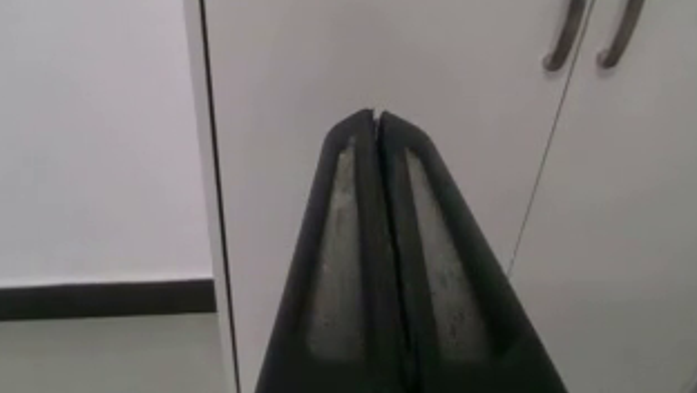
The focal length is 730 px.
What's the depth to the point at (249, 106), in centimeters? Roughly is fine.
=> 51 centimeters
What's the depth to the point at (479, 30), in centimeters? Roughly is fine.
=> 50 centimeters
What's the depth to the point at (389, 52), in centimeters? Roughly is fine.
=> 50 centimeters
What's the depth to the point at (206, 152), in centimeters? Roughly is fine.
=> 52 centimeters
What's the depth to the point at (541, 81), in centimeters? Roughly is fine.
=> 54 centimeters
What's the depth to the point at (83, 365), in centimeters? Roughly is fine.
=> 106 centimeters
